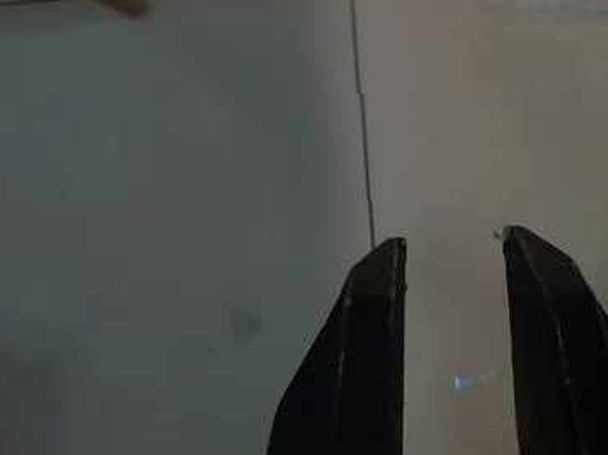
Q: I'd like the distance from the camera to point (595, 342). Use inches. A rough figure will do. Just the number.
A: 3
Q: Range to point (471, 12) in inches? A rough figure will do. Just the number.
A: 27
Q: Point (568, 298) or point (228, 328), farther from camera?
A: point (228, 328)
